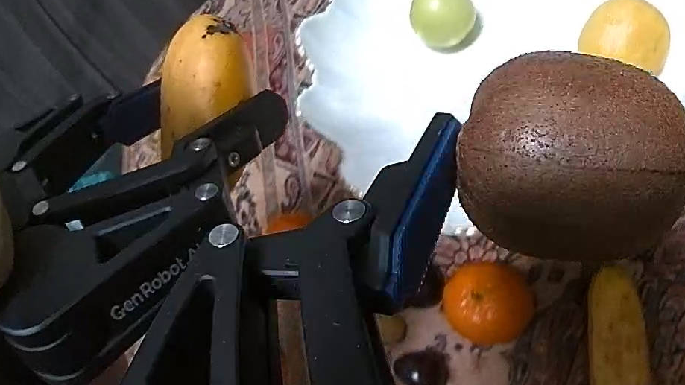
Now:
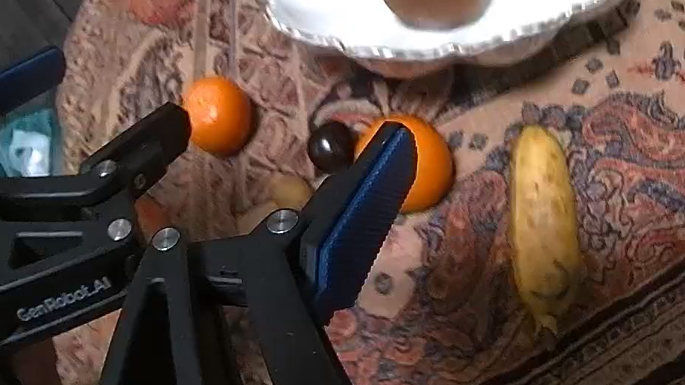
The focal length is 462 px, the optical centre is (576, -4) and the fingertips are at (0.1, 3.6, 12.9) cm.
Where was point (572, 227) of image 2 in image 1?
[644, 348]
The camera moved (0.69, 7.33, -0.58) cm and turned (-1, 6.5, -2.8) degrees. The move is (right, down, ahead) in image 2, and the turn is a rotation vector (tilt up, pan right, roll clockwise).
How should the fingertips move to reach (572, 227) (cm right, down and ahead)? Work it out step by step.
In image 1: (644, 348)
Lens distortion: too large to triangulate
Depth by eye: about 18.2 cm
Right of the camera: about -0.2 cm
Down from the camera: about 10.0 cm
Offset = (right, down, depth) - fingertips = (-0.2, 10.0, 18.2) - (0.1, 3.6, 12.9) = (-0.3, 6.4, 5.3) cm
Would closing now pinch that exact spot? no
